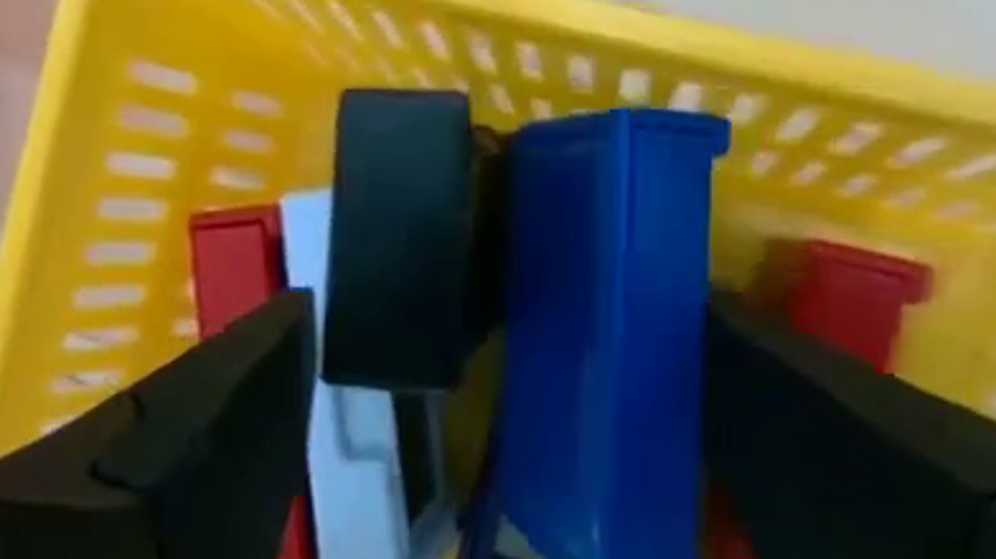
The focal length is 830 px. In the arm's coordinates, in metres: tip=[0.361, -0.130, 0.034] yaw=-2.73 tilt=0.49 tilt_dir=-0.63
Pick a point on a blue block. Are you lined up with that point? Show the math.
Blue block: pixel (611, 334)
Spot straight below the gripper: (507, 324)
Offset right in the image ≈ 0.013 m
Offset up in the image ≈ 0.001 m
Image right, in the arm's axes = (cos(yaw), sin(yaw)) = (cos(-2.73), sin(-2.73)) = (-0.916, -0.400)
Image up, in the arm's axes = (-sin(yaw), cos(yaw)) = (0.400, -0.916)
Move = offset right × image right + offset up × image up = 0.013 × (-0.916, -0.400) + 0.001 × (0.400, -0.916) = (-0.012, -0.006) m
New position = tip + move = (0.361, -0.130) + (-0.012, -0.006) = (0.349, -0.136) m
Distance to move = √((-0.012)² + (-0.006)²) = 0.013 m
Lined up (within 0.02 m)? 0.013 < 0.02, so yes
